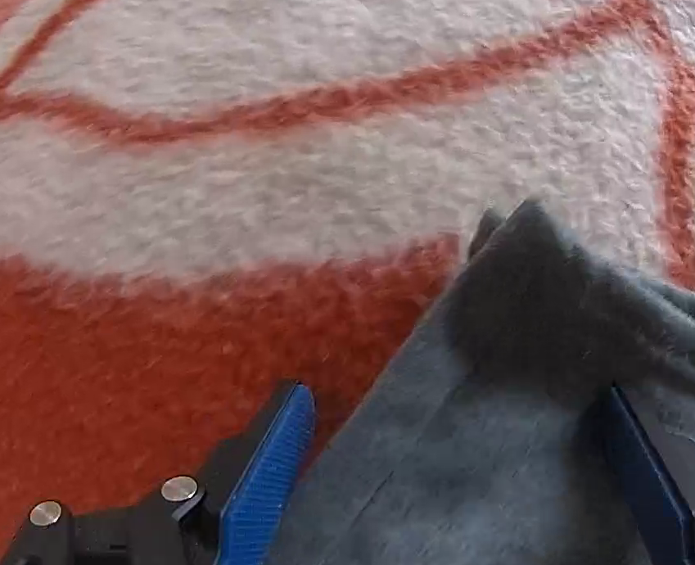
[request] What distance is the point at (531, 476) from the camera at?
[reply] roughly 10.7 cm
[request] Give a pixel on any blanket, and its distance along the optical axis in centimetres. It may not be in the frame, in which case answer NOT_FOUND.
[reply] (304, 49), 15.9 cm
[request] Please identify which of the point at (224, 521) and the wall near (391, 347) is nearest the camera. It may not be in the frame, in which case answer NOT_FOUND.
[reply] NOT_FOUND
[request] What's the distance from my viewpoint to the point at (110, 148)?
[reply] roughly 15.9 cm
